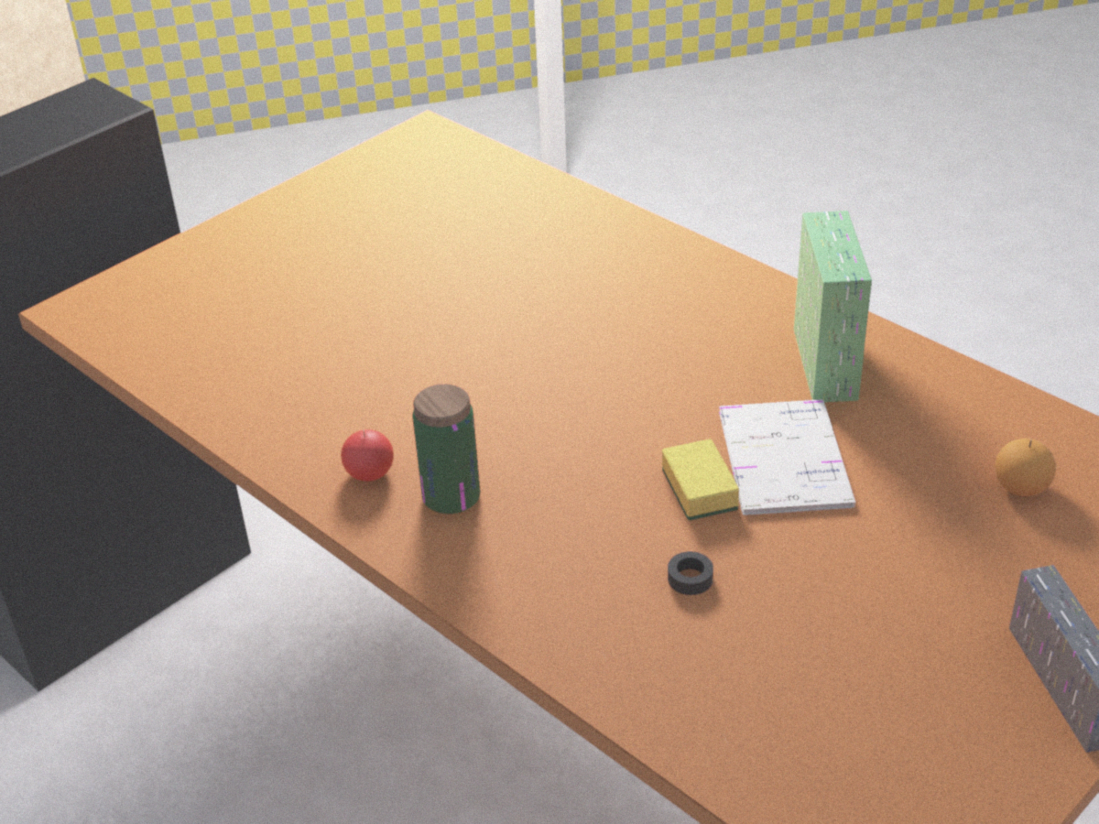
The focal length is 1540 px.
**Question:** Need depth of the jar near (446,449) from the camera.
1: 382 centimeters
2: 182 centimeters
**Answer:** 2: 182 centimeters

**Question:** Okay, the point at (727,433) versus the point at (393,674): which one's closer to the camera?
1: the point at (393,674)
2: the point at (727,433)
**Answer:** 2: the point at (727,433)

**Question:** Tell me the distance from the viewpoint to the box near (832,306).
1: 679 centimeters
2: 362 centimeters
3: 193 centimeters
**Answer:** 3: 193 centimeters

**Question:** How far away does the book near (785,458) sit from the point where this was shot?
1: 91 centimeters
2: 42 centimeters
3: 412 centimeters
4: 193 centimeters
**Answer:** 4: 193 centimeters

